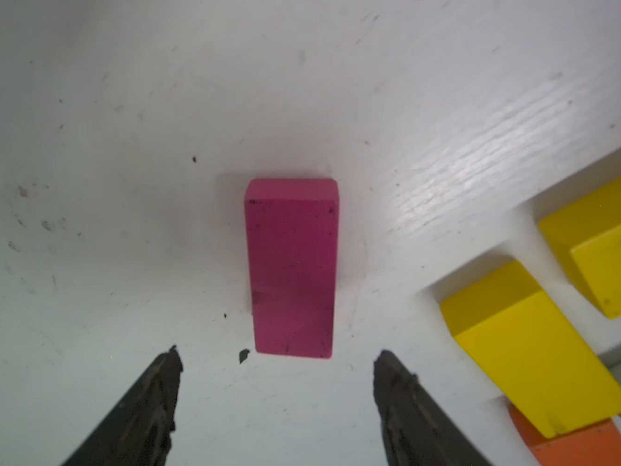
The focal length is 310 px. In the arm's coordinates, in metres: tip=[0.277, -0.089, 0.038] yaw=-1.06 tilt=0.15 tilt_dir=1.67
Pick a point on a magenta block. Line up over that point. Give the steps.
Magenta block: pixel (289, 268)
Going straight down, the gripper lands at: (284, 324)
Error right in the image ≈ 0.002 m
Error up in the image ≈ 0.022 m
Image right, in the arm's axes = (cos(yaw), sin(yaw)) = (cos(-1.06), sin(-1.06)) = (0.489, -0.872)
Image up, in the arm's axes = (-sin(yaw), cos(yaw)) = (0.872, 0.489)
Move = error right · image right + error up · image up = 0.002 · (0.489, -0.872) + 0.022 · (0.872, 0.489) = (0.020, 0.009) m
New position = tip + move = (0.277, -0.089) + (0.020, 0.009) = (0.297, -0.080) m
Length of the move = √(0.020² + 0.009²) = 0.022 m
Lined up to begin with (within 0.02 m)? 0.022 ≥ 0.02, so no
